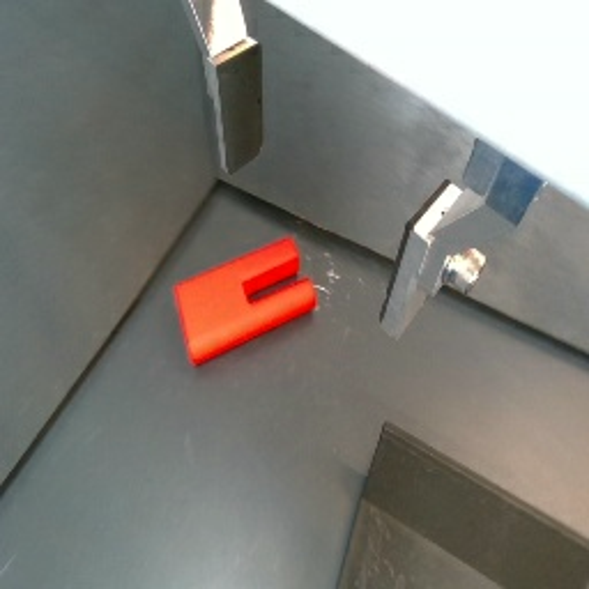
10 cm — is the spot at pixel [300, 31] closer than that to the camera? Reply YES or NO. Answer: NO
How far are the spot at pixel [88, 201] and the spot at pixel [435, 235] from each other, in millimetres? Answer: 257 mm
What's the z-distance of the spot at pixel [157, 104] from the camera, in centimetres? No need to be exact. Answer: 31 cm
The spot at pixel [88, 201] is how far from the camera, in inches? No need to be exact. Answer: 11 in
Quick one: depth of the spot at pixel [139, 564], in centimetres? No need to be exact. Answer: 21 cm
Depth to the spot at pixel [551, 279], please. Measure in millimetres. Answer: 273 mm
